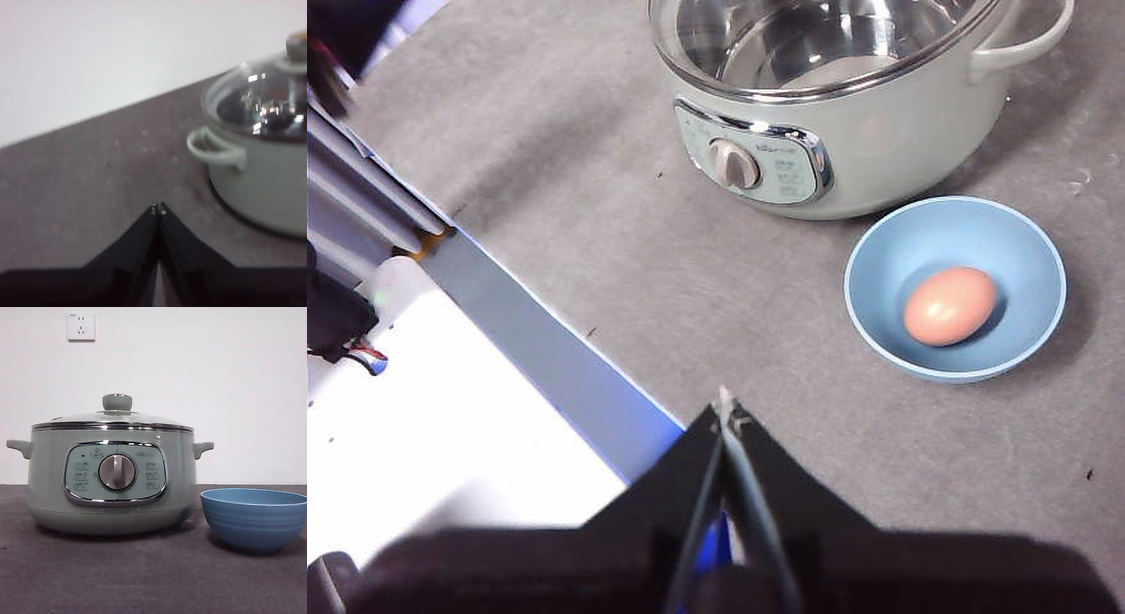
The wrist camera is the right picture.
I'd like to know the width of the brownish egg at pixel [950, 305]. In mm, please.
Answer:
58 millimeters
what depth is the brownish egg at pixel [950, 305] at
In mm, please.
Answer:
350 millimeters
